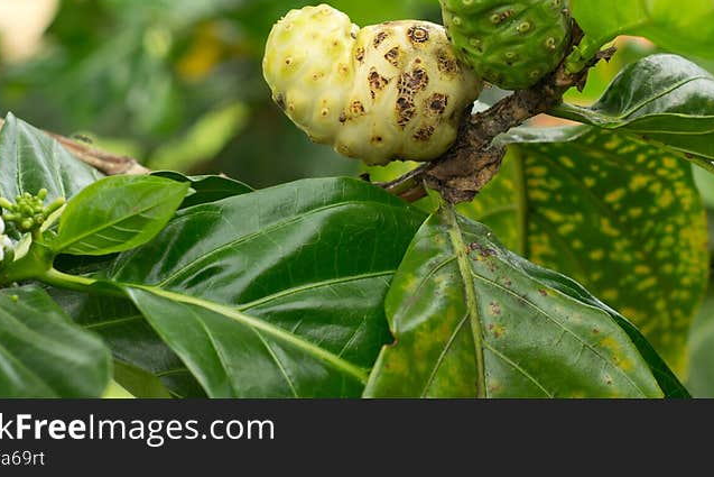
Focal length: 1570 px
How far is the tree branch at [481, 135] from me, looking through this camera?
A) 926 mm
B) 547 mm
B) 547 mm

